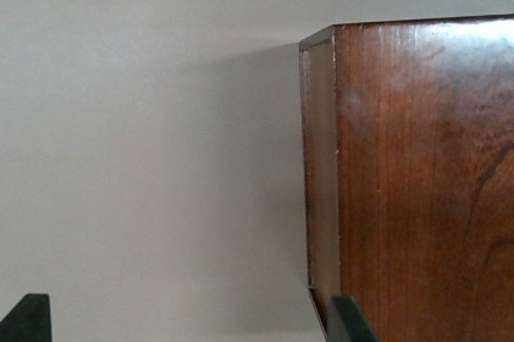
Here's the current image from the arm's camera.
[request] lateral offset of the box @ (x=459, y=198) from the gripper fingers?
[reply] 0.229 meters to the right.
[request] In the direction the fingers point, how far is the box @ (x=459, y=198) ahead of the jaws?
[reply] Roughly 0.264 meters.
